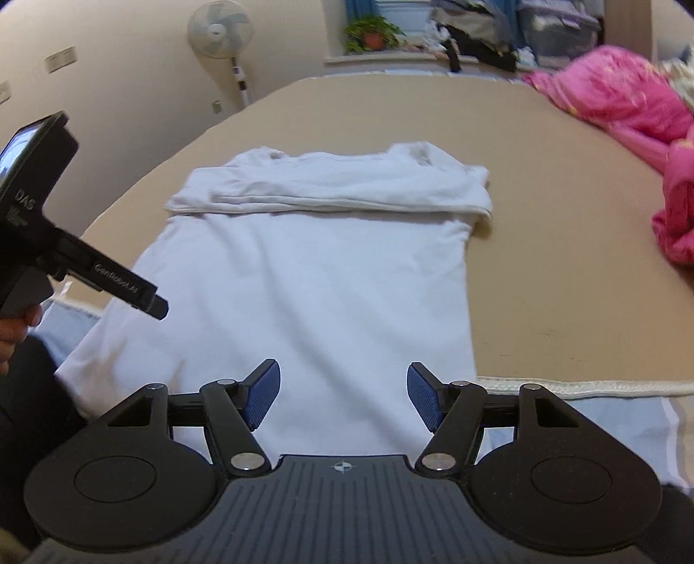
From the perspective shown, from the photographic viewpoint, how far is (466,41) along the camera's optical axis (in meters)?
1.495

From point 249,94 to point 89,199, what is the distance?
1.336m

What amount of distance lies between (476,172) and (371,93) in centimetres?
74.9

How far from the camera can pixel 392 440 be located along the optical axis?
216 mm

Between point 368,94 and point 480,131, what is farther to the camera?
point 368,94

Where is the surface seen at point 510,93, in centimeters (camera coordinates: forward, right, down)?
(96.8, 65.3, -77.2)

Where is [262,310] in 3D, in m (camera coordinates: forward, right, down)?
(0.313, -0.080, 0.019)

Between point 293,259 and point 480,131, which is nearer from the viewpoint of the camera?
point 293,259

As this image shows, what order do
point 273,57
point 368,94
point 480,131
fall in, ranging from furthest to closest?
point 273,57, point 368,94, point 480,131

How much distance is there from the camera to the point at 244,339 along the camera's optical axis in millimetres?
294

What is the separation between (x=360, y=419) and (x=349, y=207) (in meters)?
0.271

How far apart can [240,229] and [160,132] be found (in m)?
1.703

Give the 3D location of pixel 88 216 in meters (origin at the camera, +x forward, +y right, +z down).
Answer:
(1.252, -1.318, -0.382)

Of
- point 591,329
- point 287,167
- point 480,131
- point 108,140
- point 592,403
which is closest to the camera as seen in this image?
point 592,403

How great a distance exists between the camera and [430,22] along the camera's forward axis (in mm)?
1550

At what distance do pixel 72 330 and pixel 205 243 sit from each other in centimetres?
24.8

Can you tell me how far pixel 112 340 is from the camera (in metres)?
0.313

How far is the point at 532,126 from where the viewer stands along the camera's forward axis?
2.195 ft

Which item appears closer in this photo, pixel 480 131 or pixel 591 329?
pixel 591 329

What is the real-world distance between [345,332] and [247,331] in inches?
3.76

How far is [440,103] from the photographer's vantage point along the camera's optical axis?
32.65 inches

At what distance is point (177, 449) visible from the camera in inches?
2.21

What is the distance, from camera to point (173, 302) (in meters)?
0.338
